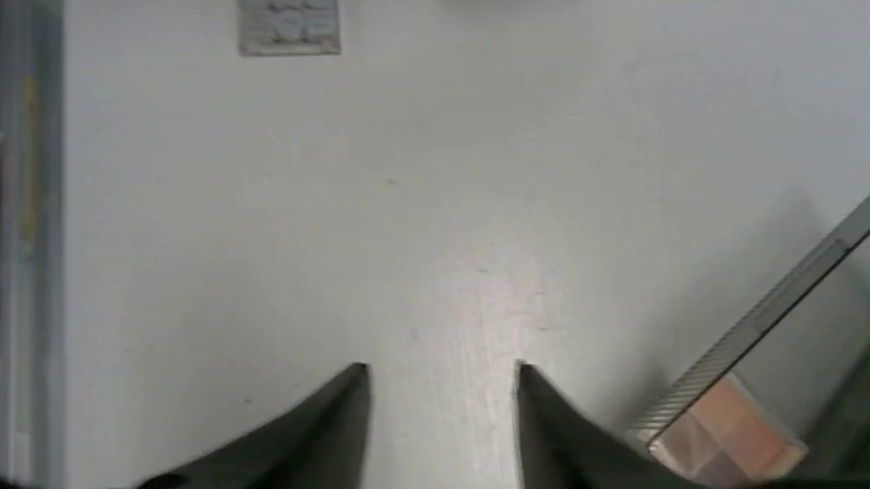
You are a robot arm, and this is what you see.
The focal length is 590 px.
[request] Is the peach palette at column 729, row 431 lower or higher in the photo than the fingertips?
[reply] In the photo, the peach palette at column 729, row 431 appears lower than the fingertips.
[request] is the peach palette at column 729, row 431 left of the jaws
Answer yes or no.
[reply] No
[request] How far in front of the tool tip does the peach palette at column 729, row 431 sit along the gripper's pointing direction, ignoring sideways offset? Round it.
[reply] 0.07 m more.
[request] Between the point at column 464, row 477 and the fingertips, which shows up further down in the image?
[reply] In the image, the point at column 464, row 477 appears further down.
